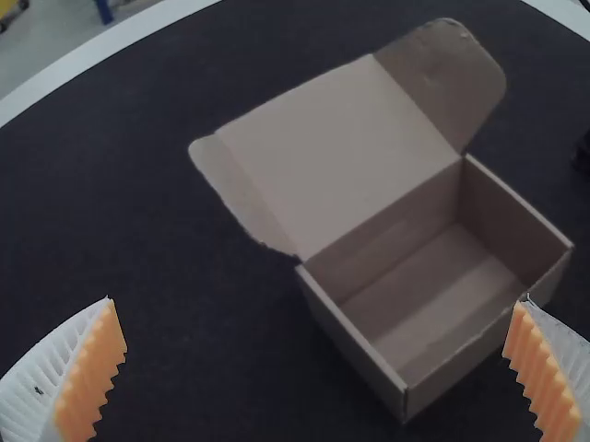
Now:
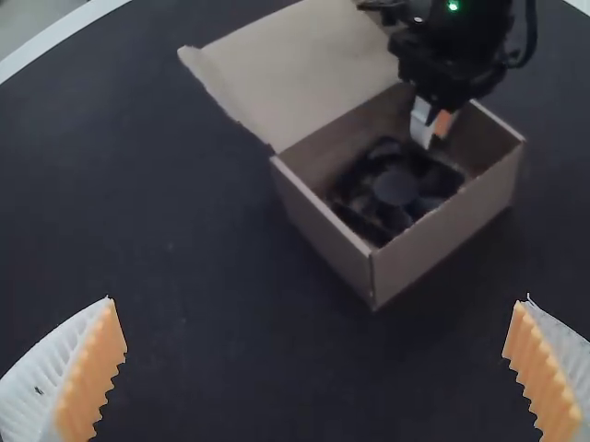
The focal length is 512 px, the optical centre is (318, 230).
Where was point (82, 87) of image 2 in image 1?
[87, 143]
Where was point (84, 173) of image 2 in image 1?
[90, 247]
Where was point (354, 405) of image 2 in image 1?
out of view
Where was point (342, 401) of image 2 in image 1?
out of view
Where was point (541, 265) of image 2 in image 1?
hidden
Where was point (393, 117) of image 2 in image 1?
[429, 208]
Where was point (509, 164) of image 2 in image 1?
[555, 272]
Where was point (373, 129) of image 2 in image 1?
[408, 223]
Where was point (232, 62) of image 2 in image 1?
[250, 148]
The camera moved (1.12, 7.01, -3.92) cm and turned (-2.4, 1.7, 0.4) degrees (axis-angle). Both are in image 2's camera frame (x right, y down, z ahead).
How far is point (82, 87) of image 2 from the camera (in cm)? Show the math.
Match in image 1: (87, 143)
Lens distortion: too large to triangulate
Estimated depth ≈ 68.0 cm
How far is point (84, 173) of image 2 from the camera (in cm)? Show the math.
Match in image 1: (90, 247)
Lens distortion: too large to triangulate
Estimated depth ≈ 56.6 cm
